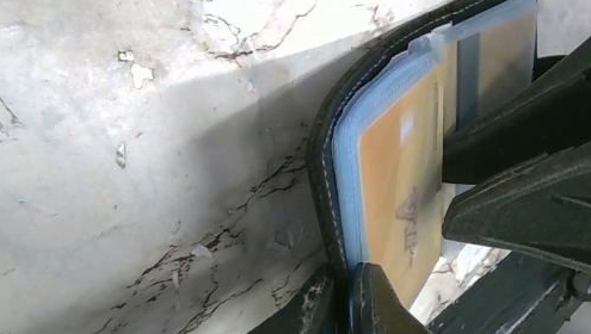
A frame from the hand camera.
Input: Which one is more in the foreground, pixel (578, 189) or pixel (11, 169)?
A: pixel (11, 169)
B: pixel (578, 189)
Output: A
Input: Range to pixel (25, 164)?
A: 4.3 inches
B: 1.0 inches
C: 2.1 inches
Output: A
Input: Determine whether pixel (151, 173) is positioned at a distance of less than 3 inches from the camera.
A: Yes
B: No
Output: B
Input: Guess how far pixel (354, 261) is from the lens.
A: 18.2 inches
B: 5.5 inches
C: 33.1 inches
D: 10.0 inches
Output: B
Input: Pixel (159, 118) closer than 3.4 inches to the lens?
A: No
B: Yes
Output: A
